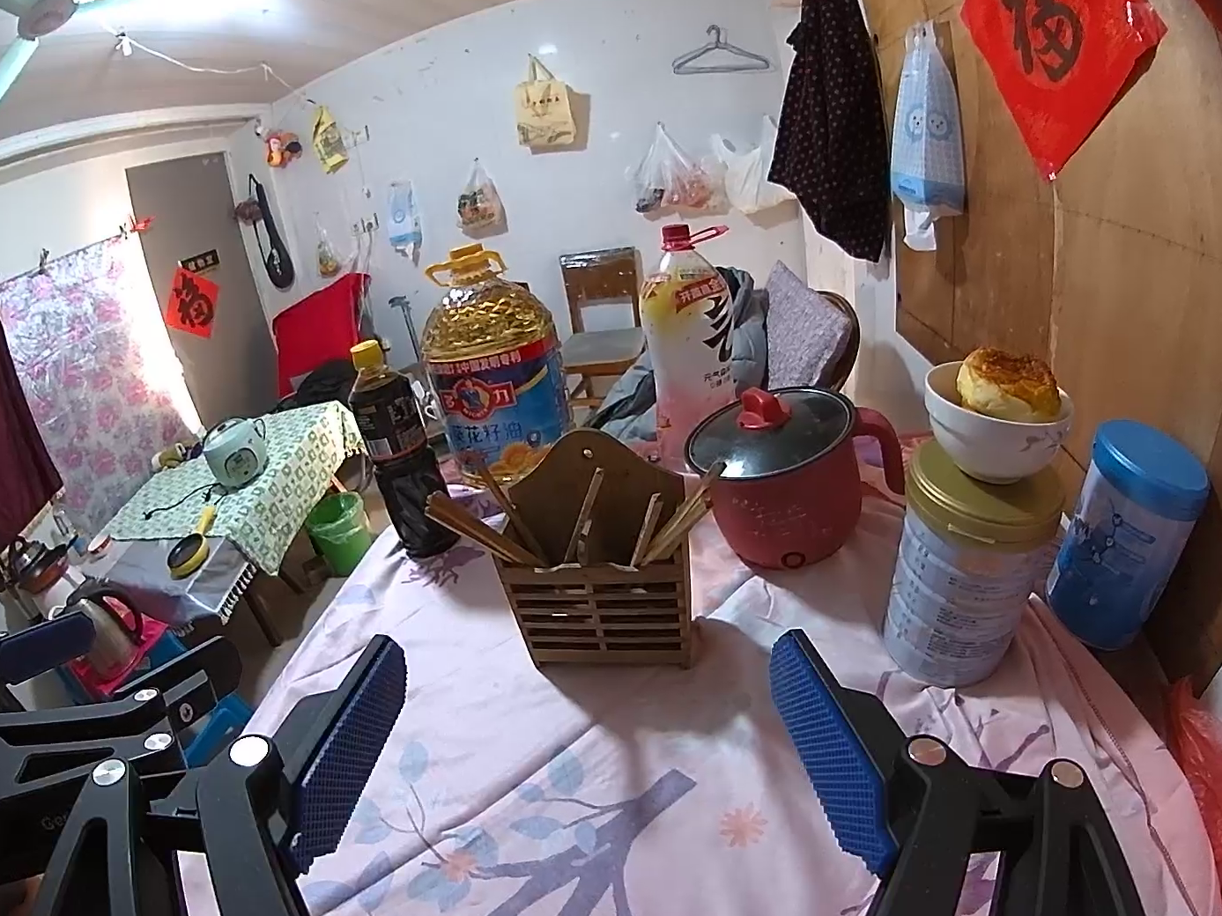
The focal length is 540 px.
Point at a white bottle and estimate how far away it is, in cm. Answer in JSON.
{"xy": [687, 323], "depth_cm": 55.2}
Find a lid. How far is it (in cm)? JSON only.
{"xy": [766, 435], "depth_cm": 47.2}
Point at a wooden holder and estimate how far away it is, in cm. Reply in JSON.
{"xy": [599, 609], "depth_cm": 42.4}
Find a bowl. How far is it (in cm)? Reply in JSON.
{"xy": [996, 451], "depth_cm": 27.1}
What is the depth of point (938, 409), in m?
0.301
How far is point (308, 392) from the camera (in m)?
2.370
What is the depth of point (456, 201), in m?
2.343
